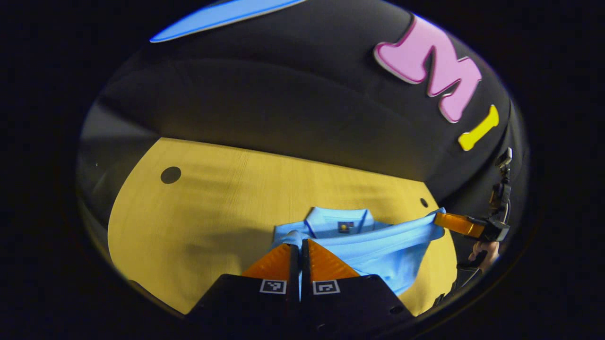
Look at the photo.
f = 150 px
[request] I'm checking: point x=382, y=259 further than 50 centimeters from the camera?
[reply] nope
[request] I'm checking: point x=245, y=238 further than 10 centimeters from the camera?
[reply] yep
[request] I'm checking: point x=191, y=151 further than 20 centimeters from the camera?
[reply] yep
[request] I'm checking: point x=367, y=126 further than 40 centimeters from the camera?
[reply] nope
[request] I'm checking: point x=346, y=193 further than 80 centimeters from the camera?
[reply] nope
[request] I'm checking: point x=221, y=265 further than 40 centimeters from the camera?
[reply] nope
